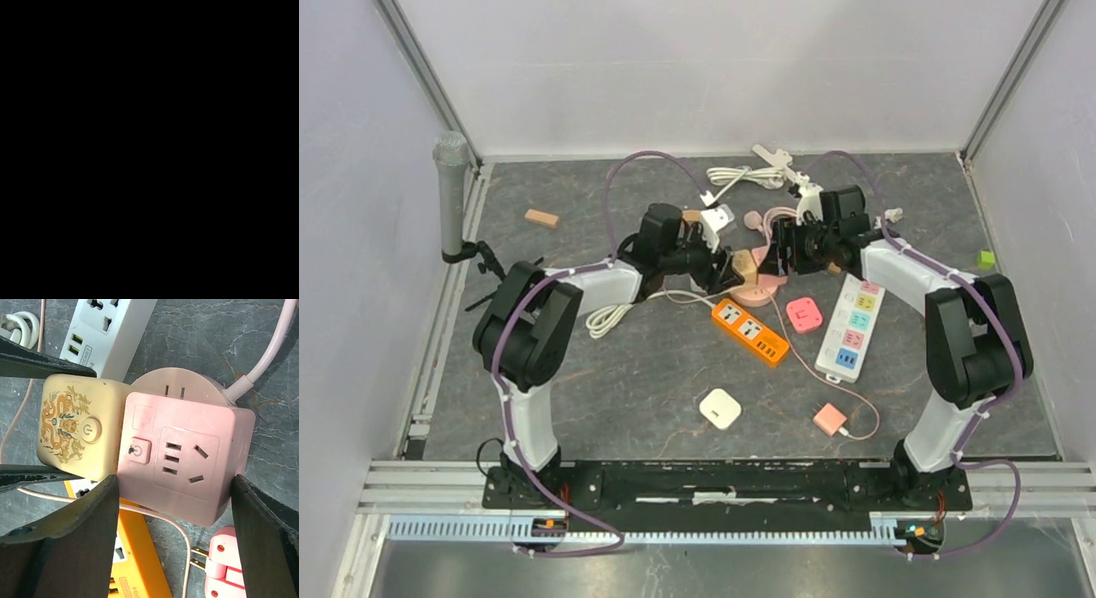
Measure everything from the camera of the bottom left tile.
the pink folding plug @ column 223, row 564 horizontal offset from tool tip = 0.035 m to the right.
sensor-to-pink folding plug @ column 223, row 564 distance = 0.207 m.
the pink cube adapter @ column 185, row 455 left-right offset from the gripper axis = 0.004 m to the right.
